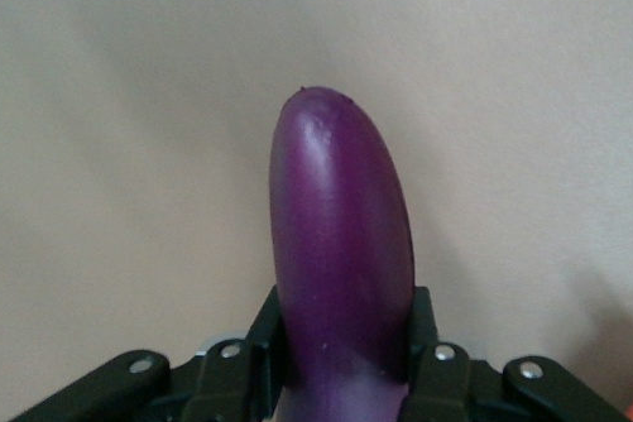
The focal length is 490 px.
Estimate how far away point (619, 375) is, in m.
0.226
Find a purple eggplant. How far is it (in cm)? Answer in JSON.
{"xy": [339, 215], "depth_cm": 12.4}
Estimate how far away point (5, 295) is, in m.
0.287
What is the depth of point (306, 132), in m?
0.125
